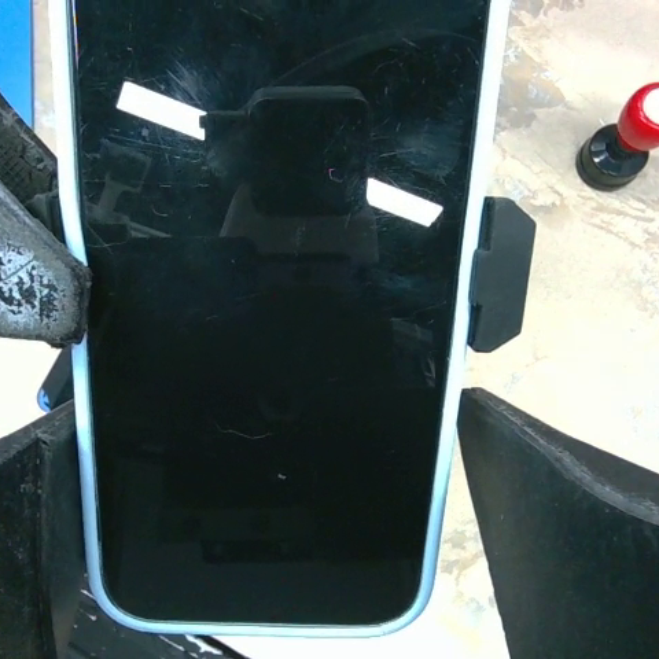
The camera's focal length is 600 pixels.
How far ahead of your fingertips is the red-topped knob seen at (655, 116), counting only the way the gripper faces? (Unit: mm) 232 mm
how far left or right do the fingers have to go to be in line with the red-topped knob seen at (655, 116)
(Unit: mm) Right by 211 mm
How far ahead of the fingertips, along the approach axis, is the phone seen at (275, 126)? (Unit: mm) 9 mm
